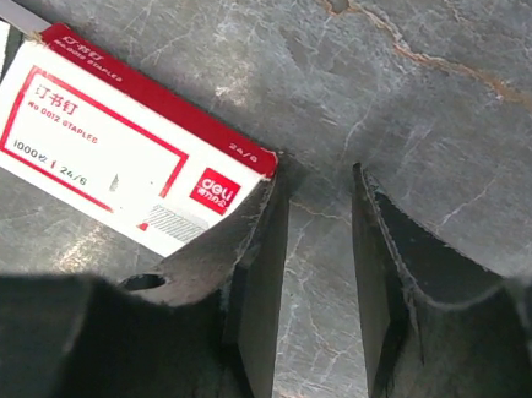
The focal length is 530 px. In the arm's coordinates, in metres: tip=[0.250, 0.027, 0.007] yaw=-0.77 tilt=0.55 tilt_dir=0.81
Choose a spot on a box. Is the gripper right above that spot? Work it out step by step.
Box: at (28, 93)
Where the gripper would land: (317, 175)
Offset right in the picture: about -0.070 m
Offset up in the picture: about 0.029 m
Picture right, in the arm's axes = (cos(yaw), sin(yaw)) = (cos(-0.77), sin(-0.77)) = (0.718, -0.696)
Picture up, in the arm's axes = (-sin(yaw), cos(yaw)) = (0.696, 0.718)
Move = offset right * picture right + offset up * picture up = -0.070 * (0.718, -0.696) + 0.029 * (0.696, 0.718) = (-0.030, 0.070) m
Target = tip + move = (0.250, 0.027) + (-0.030, 0.070) = (0.220, 0.097) m
Distance to move = sqrt((-0.030)^2 + 0.070^2) = 0.076 m
Lined up (within 0.02 m)? 0.076 >= 0.02, so no
